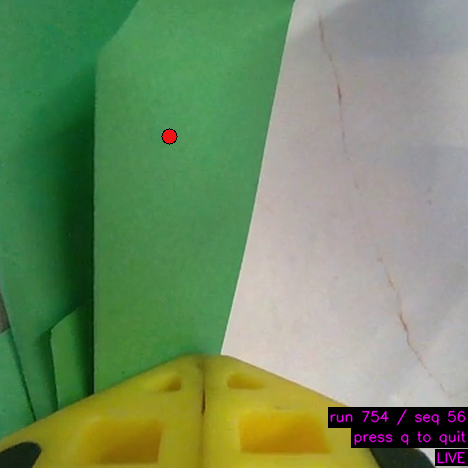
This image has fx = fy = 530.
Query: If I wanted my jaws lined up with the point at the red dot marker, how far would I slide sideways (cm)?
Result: 0.5 left
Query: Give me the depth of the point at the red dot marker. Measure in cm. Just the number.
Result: 7.4
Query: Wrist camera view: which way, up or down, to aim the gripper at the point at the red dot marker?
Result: up
